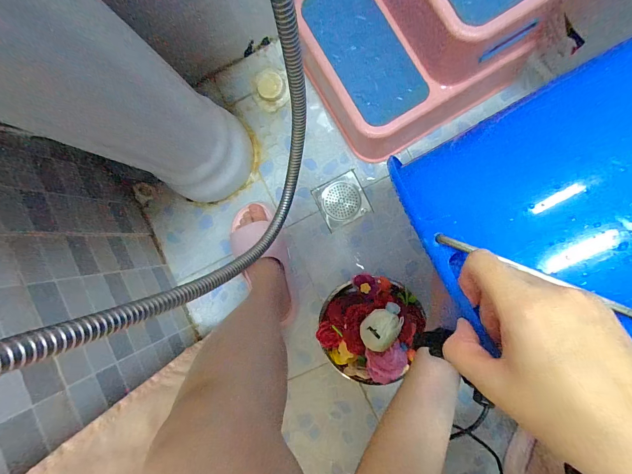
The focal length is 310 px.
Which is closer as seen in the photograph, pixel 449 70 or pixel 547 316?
pixel 547 316

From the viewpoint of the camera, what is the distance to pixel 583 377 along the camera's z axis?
14.4 centimetres

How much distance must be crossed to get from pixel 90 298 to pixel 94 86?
0.327 metres

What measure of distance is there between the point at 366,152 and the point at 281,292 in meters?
0.341

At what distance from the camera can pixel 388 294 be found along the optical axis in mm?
546

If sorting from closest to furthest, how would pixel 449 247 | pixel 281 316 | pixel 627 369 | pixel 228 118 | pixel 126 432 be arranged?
pixel 627 369
pixel 449 247
pixel 126 432
pixel 228 118
pixel 281 316

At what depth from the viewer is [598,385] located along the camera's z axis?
14.2 centimetres

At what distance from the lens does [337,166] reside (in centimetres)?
66.1

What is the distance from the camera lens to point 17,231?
0.427 m

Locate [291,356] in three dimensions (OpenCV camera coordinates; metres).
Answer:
(-0.052, 0.251, 0.654)

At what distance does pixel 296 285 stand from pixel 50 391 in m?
0.405

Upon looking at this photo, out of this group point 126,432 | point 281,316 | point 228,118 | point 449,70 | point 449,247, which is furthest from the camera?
point 281,316

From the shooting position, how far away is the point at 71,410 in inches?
15.69

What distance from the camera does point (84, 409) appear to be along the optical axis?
1.359 feet

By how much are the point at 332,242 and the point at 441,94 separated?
1.108 feet

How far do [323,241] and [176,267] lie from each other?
335 millimetres

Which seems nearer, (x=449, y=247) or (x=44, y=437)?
(x=449, y=247)

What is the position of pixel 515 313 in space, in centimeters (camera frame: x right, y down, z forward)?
(10.5, 4.0, 16.4)

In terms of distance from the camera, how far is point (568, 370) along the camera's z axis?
0.482 feet

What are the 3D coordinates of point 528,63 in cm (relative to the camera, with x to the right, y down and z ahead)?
(40.5, -33.1, 59.3)

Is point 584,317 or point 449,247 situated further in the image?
point 449,247

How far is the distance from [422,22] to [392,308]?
0.478 meters

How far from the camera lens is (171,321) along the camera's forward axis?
2.085ft
